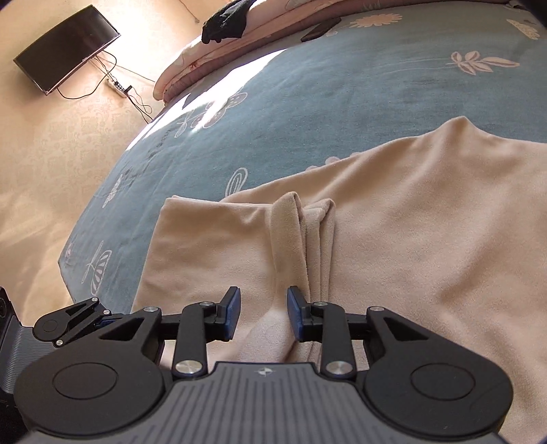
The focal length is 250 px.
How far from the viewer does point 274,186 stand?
23.6 centimetres

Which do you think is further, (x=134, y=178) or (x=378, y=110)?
(x=134, y=178)

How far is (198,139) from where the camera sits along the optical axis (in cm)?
48.1

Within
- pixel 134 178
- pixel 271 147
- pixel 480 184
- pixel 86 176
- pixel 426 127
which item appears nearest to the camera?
pixel 480 184

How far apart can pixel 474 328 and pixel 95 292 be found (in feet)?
1.769

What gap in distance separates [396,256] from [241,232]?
12.6cm

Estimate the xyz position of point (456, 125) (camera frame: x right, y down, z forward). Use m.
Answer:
(0.159, -0.091, 0.152)

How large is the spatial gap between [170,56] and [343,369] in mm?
2319

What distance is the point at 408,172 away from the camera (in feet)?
0.556

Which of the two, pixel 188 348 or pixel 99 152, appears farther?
pixel 99 152

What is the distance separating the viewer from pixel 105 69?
124.6 cm

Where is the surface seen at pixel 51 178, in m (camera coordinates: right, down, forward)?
(-1.316, -0.351, 1.124)

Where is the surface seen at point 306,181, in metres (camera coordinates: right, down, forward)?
(0.037, -0.047, 0.220)

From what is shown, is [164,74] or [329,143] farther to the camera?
[164,74]

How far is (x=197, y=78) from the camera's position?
1001 mm

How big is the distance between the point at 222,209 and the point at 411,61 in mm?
341

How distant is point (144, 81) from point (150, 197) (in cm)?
165.4

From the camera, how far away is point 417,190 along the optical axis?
0.159 metres

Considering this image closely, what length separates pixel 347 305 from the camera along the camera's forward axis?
0.150 m

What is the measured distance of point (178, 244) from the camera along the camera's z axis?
0.800 feet

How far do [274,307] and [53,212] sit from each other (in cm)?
166.3

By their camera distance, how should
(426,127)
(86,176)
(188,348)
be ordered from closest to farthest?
(188,348) → (426,127) → (86,176)

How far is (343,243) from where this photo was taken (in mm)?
175
